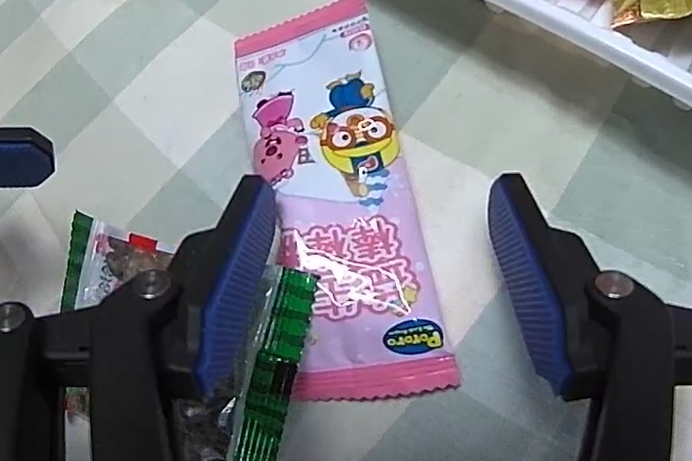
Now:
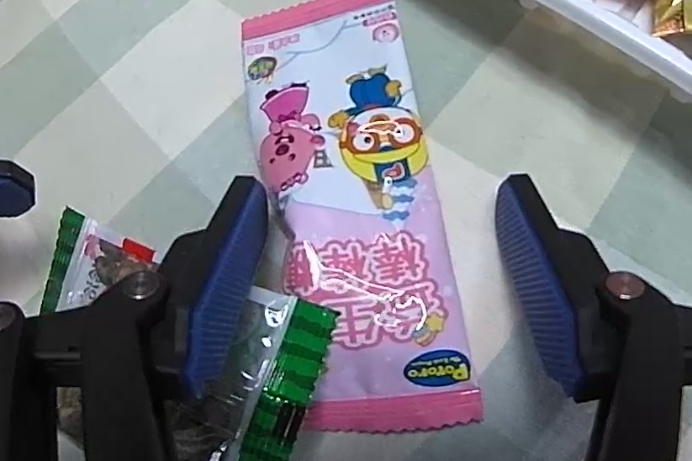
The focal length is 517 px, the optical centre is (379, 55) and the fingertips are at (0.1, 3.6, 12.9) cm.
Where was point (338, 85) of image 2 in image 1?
[318, 91]
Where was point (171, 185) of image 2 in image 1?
[180, 191]
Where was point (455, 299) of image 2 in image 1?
[427, 274]
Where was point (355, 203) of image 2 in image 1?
[335, 193]
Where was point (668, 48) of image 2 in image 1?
[623, 40]
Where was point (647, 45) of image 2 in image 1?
[601, 39]
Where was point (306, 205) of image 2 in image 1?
[291, 197]
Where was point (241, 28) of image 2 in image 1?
[235, 47]
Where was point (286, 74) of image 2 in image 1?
[274, 85]
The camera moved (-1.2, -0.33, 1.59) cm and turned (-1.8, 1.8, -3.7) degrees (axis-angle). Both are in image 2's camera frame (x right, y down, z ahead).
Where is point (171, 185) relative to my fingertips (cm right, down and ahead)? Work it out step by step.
Match in image 1: (180, 191)
Lens distortion: noticeable, but triangulation still works here
With the camera's turn undone = (180, 191) rotated by (1.8, -1.8, 3.7) degrees = (155, 162)
Parallax in y = 162 − 185 = -23 px
Pixels from centre = 162 − 55 = 107 px
Depth = (focal length × move down − pixels from centre × move ahead) ÷ parallax = (517 × (-0.33) − 107 × 1.59) ÷ (-23) = (-170.61 − 170.13) ÷ (-23) = -340.74 ÷ (-23) = 14.8 cm
Right of the camera ≈ -6.5 cm
Down from the camera ≈ 4.0 cm
From the fingertips = (right, down, depth) − fingertips = (-6.5, 4.0, 14.8) − (0.1, 3.6, 12.9) = (-6.6, 0.4, 1.9) cm
Between the fingers? no
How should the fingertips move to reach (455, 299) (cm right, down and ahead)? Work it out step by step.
Match in image 1: (427, 274)
Lens distortion: too large to triangulate
Depth by eye ≈ 10.4 cm
Right of the camera ≈ 1.7 cm
Down from the camera ≈ 5.4 cm
From the fingertips = (right, down, depth) − fingertips = (1.7, 5.4, 10.4) − (0.1, 3.6, 12.9) = (1.6, 1.8, -2.5) cm
Between the fingers? maybe
